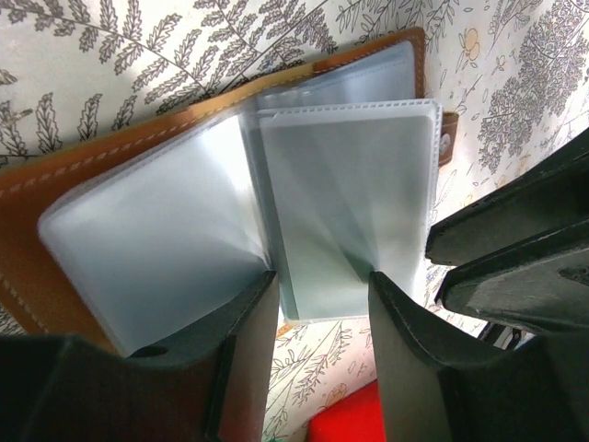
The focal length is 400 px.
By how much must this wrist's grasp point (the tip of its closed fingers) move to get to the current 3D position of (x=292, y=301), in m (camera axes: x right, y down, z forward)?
(-0.012, 0.011, 0.005)

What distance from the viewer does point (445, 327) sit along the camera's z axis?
0.283 ft

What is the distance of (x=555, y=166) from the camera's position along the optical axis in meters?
0.125

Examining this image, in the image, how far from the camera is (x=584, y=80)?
0.945ft

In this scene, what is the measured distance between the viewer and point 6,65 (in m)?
0.087

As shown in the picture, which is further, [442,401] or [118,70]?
[118,70]

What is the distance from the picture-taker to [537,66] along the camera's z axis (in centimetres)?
23.2

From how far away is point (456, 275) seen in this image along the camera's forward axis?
0.116 m

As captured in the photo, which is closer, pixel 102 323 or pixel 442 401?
pixel 442 401

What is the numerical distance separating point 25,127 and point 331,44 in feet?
0.300

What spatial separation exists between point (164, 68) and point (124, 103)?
13mm

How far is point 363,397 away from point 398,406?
0.169m

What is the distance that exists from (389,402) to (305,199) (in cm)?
6.4

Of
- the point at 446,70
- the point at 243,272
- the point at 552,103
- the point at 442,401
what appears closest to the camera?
the point at 442,401

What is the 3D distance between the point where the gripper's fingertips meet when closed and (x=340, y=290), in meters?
0.008

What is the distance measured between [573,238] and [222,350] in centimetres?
9.7

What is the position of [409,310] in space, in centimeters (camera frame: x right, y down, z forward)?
(2.9, 2.3, 9.8)

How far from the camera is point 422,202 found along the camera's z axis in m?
0.126

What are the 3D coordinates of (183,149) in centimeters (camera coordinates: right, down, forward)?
(-2.9, -1.9, 10.8)

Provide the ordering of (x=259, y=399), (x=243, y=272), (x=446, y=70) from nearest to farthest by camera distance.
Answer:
1. (x=259, y=399)
2. (x=243, y=272)
3. (x=446, y=70)

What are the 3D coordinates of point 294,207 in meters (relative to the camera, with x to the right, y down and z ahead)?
(0.000, -0.004, 0.130)

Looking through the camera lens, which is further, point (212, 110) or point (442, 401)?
point (212, 110)

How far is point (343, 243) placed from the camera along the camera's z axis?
137mm

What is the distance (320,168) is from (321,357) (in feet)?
0.391

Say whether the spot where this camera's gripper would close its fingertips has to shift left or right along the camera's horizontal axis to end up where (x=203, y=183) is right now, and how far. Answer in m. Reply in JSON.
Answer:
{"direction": "left", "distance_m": 0.037}

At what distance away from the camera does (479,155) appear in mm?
227

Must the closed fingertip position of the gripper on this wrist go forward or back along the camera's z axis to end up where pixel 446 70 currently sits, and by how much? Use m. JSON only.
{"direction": "forward", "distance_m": 0.028}
